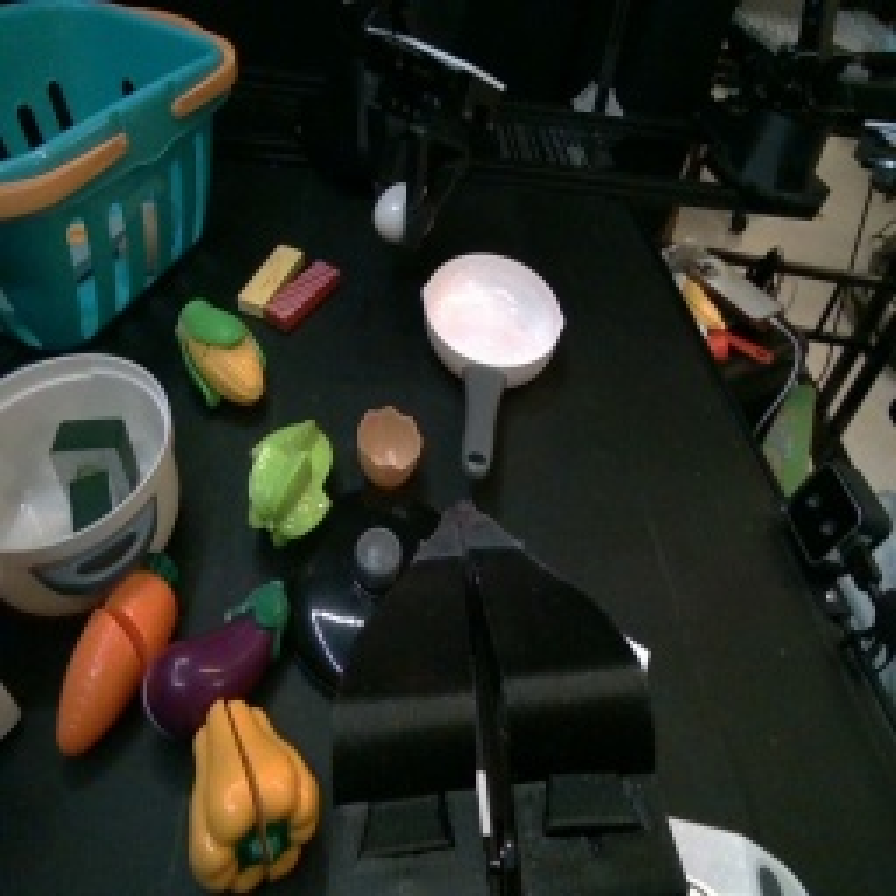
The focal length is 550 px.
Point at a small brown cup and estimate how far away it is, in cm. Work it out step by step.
Pixel: (386, 446)
Edges: (358, 448), (421, 448)
Span in pixels = 421 - 358 = 63 px
True span ≈ 4.1 cm
Distance = focal length × true span / span in pixels = 550 × 4.1 / 63 = 35.8 cm
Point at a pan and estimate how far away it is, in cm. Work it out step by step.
Pixel: (488, 316)
Edges: (452, 372), (556, 343)
Span in pixels = √((556 - 452)² + (372 - 343)²) = 108 px
True span ≈ 8.9 cm
Distance = focal length × true span / span in pixels = 550 × 8.9 / 108 = 45.3 cm
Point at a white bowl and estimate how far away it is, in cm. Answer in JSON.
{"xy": [26, 568], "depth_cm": 25.7}
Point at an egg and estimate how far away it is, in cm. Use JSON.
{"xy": [400, 211], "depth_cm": 43.5}
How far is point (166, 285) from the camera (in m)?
0.473
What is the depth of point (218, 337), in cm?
38.4
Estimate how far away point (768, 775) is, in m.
0.294
